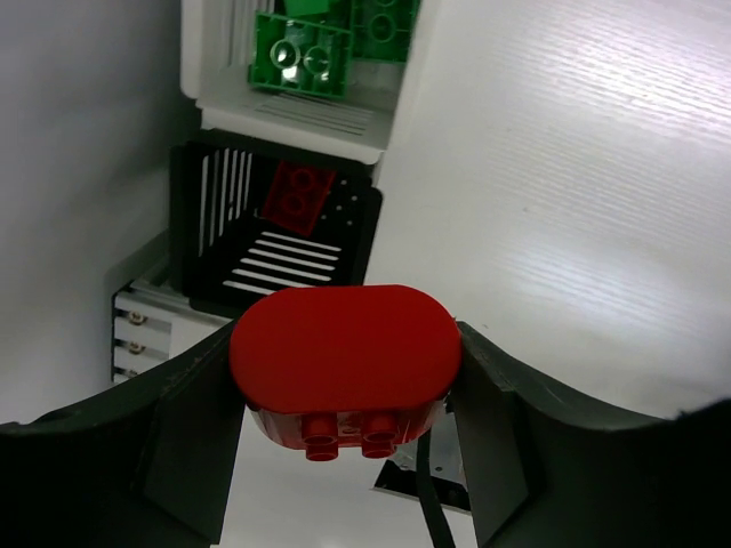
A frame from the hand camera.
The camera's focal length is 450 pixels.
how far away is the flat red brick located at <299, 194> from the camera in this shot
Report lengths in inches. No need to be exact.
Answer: 10 in, roughly.
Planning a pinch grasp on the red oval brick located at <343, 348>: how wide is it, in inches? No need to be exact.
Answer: 2 in or so.
